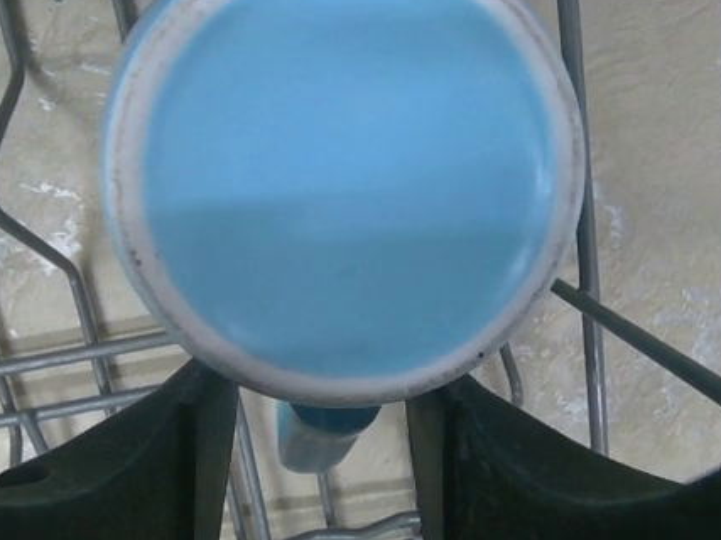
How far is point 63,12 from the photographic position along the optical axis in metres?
0.168

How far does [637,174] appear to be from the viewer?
20.0 cm

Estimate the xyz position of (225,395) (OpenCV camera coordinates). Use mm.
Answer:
(-28, 26, 133)

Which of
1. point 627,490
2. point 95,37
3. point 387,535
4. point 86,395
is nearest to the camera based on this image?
point 627,490

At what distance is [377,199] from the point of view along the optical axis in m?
0.082

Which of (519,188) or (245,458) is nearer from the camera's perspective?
(519,188)

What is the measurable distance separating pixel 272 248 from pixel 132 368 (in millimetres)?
130

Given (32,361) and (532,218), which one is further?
(32,361)

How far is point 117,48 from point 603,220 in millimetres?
147

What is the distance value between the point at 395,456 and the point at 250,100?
0.519ft

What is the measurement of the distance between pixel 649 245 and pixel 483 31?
5.88 inches

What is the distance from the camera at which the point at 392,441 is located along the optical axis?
210mm

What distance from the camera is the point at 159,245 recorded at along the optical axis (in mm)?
78

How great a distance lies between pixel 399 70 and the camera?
0.078m

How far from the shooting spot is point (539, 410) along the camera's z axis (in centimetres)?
21.5

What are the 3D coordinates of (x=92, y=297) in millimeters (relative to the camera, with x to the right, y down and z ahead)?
(-77, 8, 187)

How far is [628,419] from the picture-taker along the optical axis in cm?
22.0

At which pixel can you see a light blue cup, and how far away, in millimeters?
[340, 156], 80 millimeters
